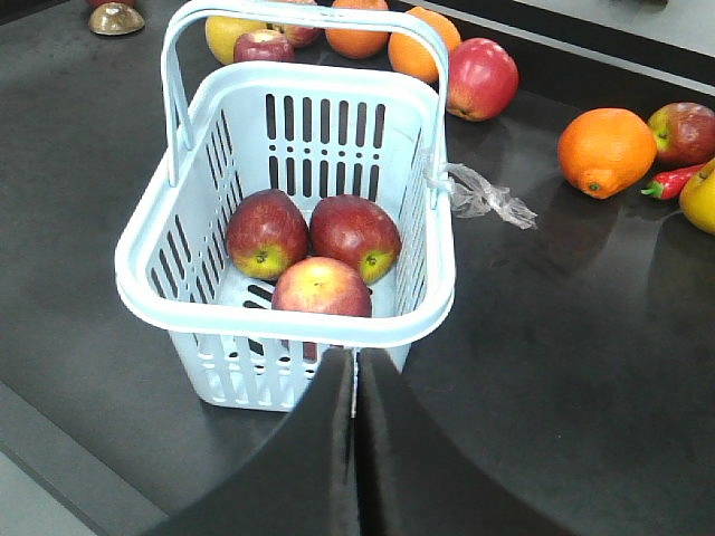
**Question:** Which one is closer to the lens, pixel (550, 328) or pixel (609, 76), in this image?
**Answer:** Pixel (550, 328).

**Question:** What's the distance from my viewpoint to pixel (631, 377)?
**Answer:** Around 461 mm.

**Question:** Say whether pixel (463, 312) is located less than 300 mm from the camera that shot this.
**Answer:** No.

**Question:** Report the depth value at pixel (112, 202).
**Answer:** Around 569 mm.

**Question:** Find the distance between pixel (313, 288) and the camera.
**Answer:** Around 415 mm.

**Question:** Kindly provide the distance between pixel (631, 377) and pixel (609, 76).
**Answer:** Around 415 mm.

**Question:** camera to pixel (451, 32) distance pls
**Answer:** Around 713 mm.

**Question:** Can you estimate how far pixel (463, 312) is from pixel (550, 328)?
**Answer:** Around 77 mm.

